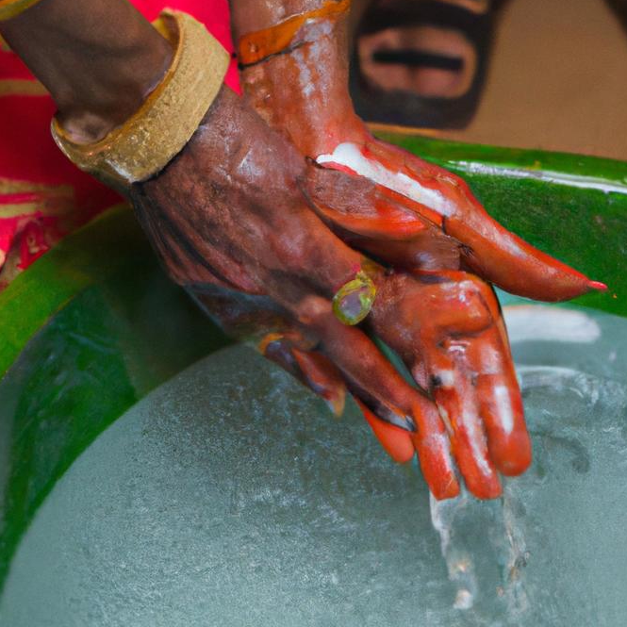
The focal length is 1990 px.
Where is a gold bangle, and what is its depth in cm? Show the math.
Position in the image: (158, 108)
Edges: (101, 178), (215, 39)
Size in pixels = √((215 - 101)² + (178 - 39)²) = 180 px
Real size ≈ 6.7 cm
Distance = focal length · real size / size in pixels = 1990 · 6.7 / 180 = 74.1 cm
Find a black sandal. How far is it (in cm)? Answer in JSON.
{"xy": [437, 18], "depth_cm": 138.9}
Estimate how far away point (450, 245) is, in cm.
75.0
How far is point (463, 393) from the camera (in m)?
0.730
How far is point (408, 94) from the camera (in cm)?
137.9
